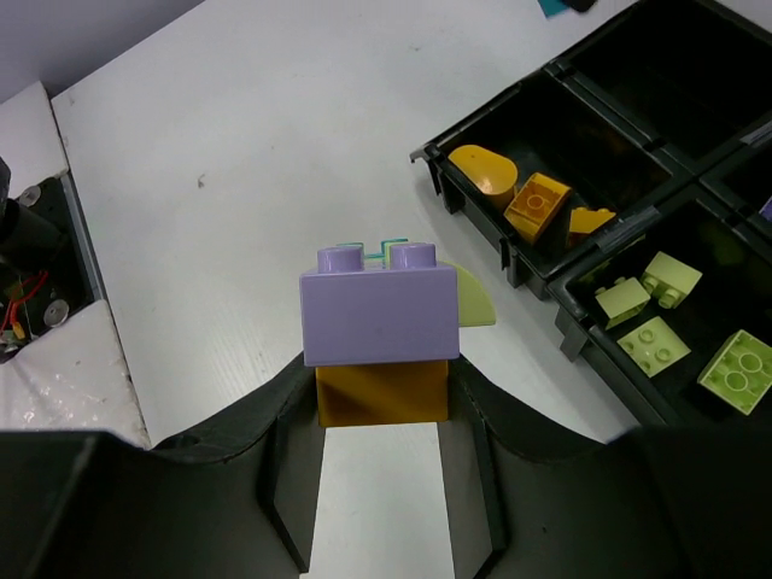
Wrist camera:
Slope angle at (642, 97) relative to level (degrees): 1
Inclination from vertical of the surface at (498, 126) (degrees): 10
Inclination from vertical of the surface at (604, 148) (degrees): 1
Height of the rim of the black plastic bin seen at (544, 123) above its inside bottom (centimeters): 8
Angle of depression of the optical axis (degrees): 65
